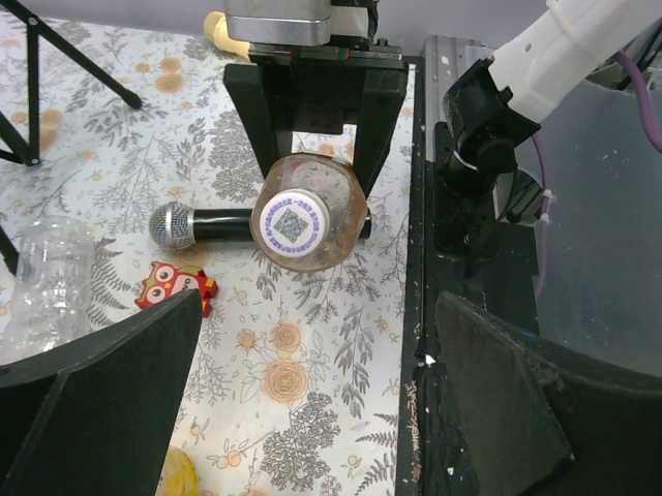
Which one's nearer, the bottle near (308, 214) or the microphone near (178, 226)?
The bottle
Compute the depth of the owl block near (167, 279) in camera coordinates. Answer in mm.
About 404 mm
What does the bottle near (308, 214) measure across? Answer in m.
About 0.056 m
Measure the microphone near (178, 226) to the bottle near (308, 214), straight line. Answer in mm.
About 266 mm
